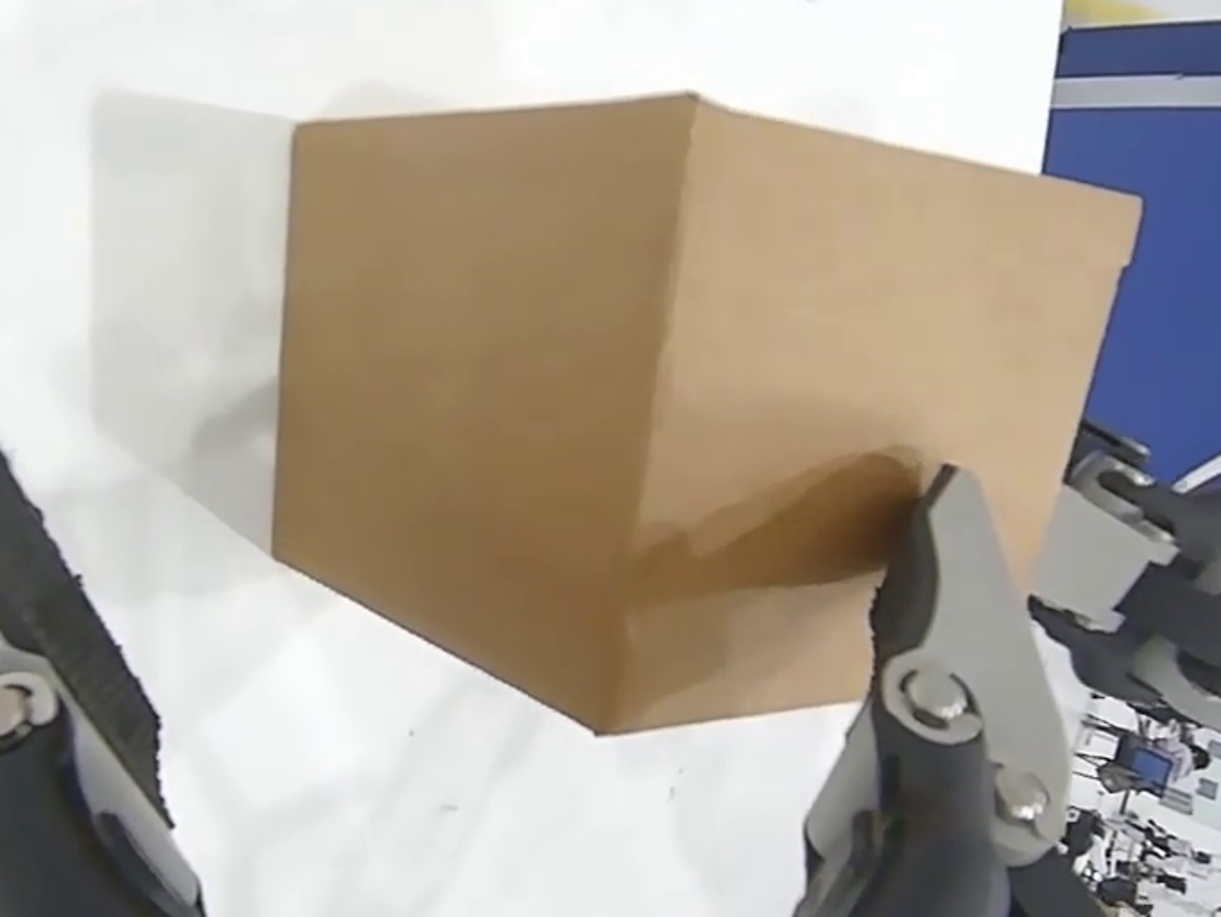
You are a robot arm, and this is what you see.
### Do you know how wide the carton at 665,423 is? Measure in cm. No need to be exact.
Approx. 8 centimetres.

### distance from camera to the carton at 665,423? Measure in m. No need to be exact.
Approx. 0.10 metres.

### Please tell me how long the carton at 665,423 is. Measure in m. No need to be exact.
Approx. 0.14 metres.

